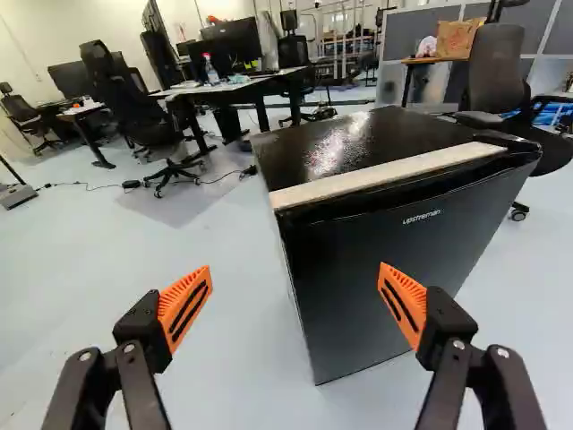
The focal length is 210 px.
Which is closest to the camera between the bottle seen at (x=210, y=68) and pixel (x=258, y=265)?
Pixel (x=258, y=265).

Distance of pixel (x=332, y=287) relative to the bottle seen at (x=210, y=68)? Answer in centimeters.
235.9 centimeters.

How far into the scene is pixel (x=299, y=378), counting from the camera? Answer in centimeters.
80.1 centimeters.

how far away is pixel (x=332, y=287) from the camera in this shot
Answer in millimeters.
411 millimeters.

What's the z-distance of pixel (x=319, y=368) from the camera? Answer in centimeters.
66.9 centimeters.

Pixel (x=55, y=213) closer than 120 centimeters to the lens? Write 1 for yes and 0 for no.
0

